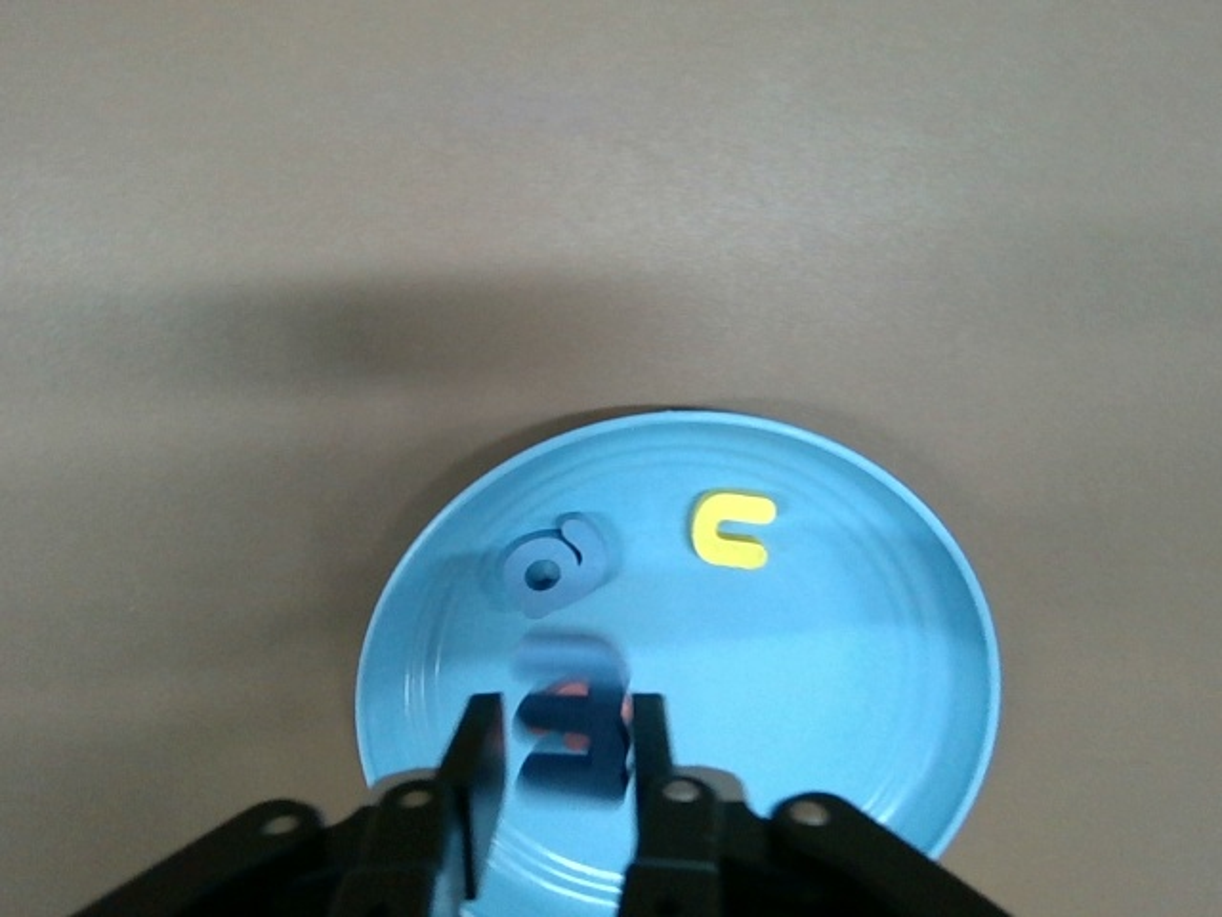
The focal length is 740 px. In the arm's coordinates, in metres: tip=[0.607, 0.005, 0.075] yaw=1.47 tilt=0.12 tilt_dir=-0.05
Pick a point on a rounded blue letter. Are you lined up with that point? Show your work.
Rounded blue letter: at (550, 562)
Going straight down, the gripper lands at: (576, 608)
Error right in the image ≈ -0.007 m
Error up in the image ≈ 0.014 m
Image right, in the arm's axes = (cos(yaw), sin(yaw)) = (cos(1.47), sin(1.47)) = (0.101, 0.995)
Image up, in the arm's axes = (-sin(yaw), cos(yaw)) = (-0.995, 0.101)
Move = error right × image right + error up × image up = -0.007 × (0.101, 0.995) + 0.014 × (-0.995, 0.101) = (-0.015, -0.006) m
New position = tip + move = (0.607, 0.005) + (-0.015, -0.006) = (0.592, -0.001) m
Distance to move = √((-0.015)² + (-0.006)²) = 0.016 m
Lined up (within 0.02 m)? 0.016 < 0.02, so yes
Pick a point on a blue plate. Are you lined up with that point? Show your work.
Blue plate: at (860, 633)
Going straight down, the gripper lands at: (576, 608)
Error right in the image ≈ 0.091 m
Error up in the image ≈ -0.013 m
Image right, in the arm's axes = (cos(yaw), sin(yaw)) = (cos(1.47), sin(1.47)) = (0.101, 0.995)
Image up, in the arm's axes = (-sin(yaw), cos(yaw)) = (-0.995, 0.101)
Move = error right × image right + error up × image up = 0.091 × (0.101, 0.995) + (-0.013) × (-0.995, 0.101) = (0.022, 0.089) m
New position = tip + move = (0.607, 0.005) + (0.022, 0.089) = (0.629, 0.094) m
Distance to move = √(0.022² + 0.089²) = 0.092 m
Lined up (within 0.02 m)? 0.092 ≥ 0.02, so no
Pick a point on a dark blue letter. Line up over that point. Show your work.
Dark blue letter: at (569, 740)
Going straight down, the gripper lands at: (576, 608)
Error right in the image ≈ -0.003 m
Error up in the image ≈ -0.043 m
Image right, in the arm's axes = (cos(yaw), sin(yaw)) = (cos(1.47), sin(1.47)) = (0.101, 0.995)
Image up, in the arm's axes = (-sin(yaw), cos(yaw)) = (-0.995, 0.101)
Move = error right × image right + error up × image up = -0.003 × (0.101, 0.995) + (-0.043) × (-0.995, 0.101) = (0.042, -0.007) m
New position = tip + move = (0.607, 0.005) + (0.042, -0.007) = (0.649, -0.002) m
Distance to move = √(0.042² + (-0.007)²) = 0.043 m
Lined up before the move (within 0.02 m)? 0.043 ≥ 0.02, so no
